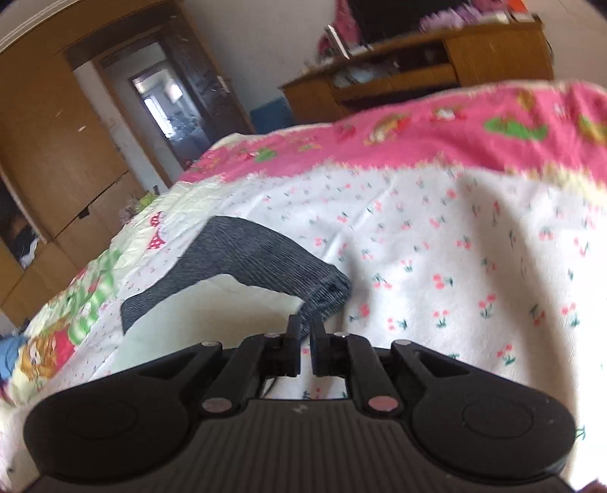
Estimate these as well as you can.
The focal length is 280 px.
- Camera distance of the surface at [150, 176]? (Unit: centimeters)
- 222.2 centimeters
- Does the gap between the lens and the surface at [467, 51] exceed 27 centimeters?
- Yes
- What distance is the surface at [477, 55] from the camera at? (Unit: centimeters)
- 60.1 centimeters
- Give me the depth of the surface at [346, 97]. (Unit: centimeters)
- 114.8 centimeters
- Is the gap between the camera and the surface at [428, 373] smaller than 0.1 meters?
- Yes
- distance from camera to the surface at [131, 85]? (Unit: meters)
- 2.862 meters
